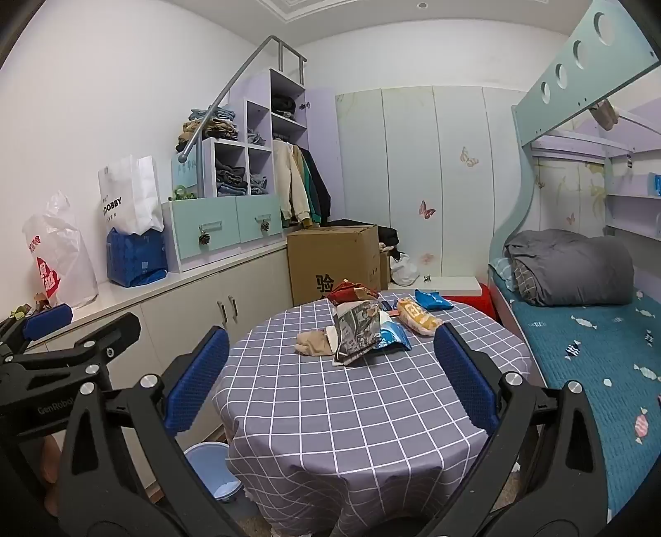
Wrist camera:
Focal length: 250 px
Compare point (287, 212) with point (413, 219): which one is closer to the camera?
point (287, 212)
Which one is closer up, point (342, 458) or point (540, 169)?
point (342, 458)
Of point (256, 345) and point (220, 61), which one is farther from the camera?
point (220, 61)
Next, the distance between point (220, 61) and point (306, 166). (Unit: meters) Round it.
about 1.1 m
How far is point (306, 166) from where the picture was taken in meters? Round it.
about 1.6 m
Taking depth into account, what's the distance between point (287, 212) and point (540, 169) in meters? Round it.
about 1.8 m
